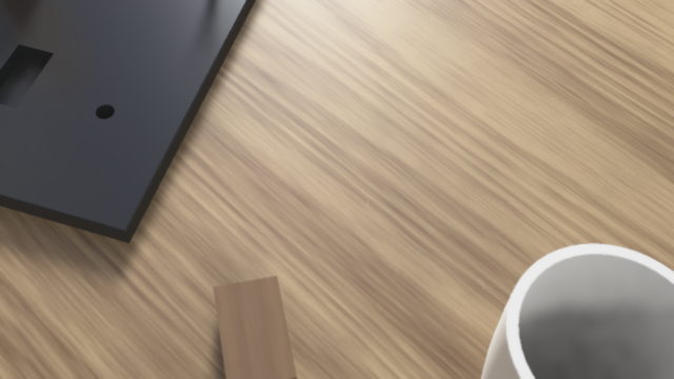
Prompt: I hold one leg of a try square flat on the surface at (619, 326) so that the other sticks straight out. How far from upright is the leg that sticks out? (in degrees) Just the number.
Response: 86

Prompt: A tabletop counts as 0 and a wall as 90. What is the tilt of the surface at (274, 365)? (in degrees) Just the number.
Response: 0

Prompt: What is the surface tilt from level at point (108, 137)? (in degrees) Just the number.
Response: 0

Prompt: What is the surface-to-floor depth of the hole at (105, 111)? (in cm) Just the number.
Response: 0.7

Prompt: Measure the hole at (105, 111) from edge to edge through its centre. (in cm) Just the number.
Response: 0.7

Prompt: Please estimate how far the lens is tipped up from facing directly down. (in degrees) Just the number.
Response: 34

